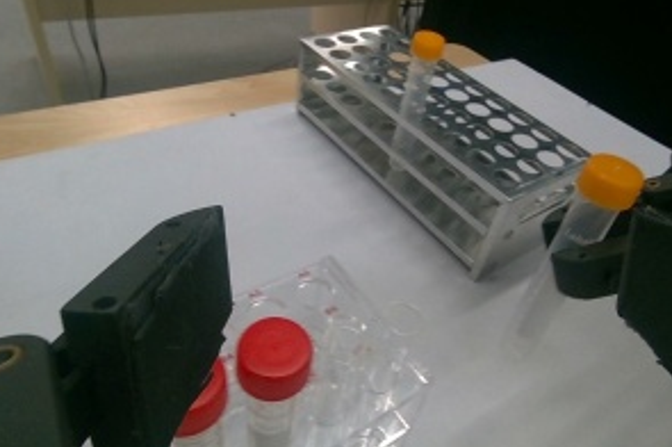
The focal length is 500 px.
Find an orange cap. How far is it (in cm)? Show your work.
Location: (609, 183)
Edges: (584, 169), (637, 196)
Apparent size = √((637 − 584)² + (196 − 169)²) = 59 px
Actual size ≈ 2.0 cm
Depth = focal length × actual size ÷ apparent size = 500 × 2.0 ÷ 59 = 16.9 cm
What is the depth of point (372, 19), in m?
1.793
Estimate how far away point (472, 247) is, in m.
0.335
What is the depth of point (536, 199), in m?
0.315
